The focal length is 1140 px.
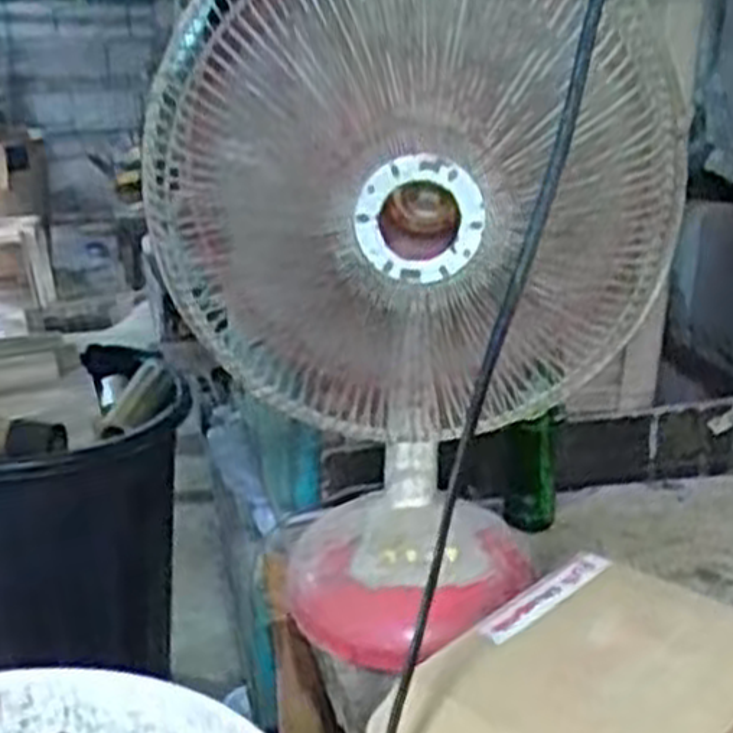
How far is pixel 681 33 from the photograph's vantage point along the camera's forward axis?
3.840 feet

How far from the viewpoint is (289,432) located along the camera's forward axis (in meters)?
1.309

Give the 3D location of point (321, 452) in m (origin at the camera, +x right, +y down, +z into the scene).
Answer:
(-0.049, 0.092, 1.223)

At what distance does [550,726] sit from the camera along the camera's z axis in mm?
768

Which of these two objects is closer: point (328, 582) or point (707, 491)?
point (328, 582)

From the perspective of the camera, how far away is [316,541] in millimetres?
1094

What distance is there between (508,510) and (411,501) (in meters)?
0.149

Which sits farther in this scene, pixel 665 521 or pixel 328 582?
pixel 665 521

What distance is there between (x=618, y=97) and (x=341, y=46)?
19.2 centimetres

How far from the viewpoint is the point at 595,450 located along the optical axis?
1.278 m

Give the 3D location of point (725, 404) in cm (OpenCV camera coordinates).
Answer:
(41.4, 4.4, 130.1)

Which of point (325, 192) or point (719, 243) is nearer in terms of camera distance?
point (325, 192)

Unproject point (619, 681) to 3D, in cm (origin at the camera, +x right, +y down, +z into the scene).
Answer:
(18.6, 23.2, 82.3)

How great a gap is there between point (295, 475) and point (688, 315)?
2.371ft

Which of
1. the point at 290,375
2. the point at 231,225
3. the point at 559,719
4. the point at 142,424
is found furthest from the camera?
the point at 142,424

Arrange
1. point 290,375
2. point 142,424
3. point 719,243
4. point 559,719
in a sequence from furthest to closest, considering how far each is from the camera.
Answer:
point 719,243
point 142,424
point 290,375
point 559,719

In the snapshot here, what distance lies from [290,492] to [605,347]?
52.8 centimetres

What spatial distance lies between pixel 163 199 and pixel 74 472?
0.662m

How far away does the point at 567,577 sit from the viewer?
93.7cm

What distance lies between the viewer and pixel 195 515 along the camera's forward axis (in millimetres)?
2416

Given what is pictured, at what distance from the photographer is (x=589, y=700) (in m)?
0.799

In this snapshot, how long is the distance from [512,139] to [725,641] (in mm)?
415

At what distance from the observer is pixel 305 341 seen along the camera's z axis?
916mm
